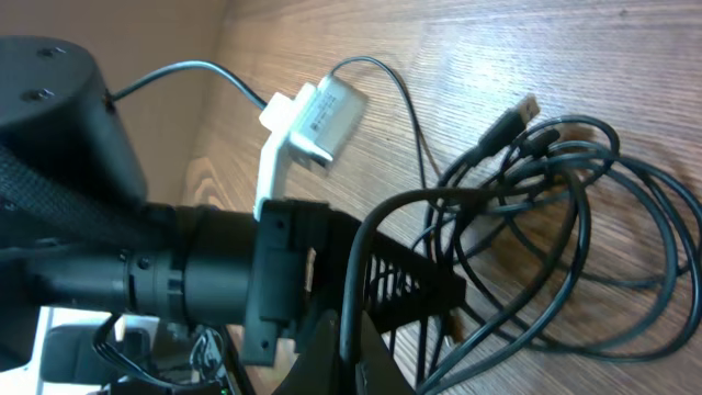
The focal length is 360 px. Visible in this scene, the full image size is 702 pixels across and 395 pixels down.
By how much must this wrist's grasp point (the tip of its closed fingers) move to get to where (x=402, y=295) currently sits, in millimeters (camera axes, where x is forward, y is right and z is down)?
(74, 26, 12)

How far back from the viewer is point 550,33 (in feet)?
0.692

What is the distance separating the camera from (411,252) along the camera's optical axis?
0.559 feet

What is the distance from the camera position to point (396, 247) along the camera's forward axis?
6.55 inches

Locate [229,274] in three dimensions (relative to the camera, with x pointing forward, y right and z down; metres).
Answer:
(0.151, -0.050, 0.033)

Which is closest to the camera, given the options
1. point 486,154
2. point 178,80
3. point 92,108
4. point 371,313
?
point 92,108

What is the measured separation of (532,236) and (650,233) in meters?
0.054

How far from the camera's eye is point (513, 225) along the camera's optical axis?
0.687 feet

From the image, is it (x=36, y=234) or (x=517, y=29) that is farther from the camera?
(x=517, y=29)

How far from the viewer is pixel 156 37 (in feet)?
2.334

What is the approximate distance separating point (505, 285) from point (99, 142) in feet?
0.704

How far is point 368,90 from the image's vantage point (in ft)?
1.114

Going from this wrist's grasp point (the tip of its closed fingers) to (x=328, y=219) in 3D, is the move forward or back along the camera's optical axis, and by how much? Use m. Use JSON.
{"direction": "forward", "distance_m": 0.058}

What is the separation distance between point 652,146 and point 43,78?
24.6cm

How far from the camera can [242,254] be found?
6.05 inches

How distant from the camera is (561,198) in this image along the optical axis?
0.191 metres

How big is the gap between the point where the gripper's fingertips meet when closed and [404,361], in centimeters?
19.7

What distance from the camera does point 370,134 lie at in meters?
0.330

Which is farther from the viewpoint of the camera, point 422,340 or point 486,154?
point 422,340

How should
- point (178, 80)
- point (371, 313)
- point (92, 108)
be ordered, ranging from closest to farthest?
point (92, 108)
point (371, 313)
point (178, 80)

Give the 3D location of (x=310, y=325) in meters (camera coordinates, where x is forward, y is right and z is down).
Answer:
(0.144, -0.015, 0.052)

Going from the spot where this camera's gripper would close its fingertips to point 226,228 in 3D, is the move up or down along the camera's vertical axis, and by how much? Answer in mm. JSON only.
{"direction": "up", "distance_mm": 20}

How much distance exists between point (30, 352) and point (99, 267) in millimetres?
57

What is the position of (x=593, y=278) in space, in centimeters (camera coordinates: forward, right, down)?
(17.7, 12.4, 4.1)

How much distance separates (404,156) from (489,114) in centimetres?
7.7

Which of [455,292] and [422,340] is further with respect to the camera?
[422,340]

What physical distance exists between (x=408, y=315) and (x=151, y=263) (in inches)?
4.62
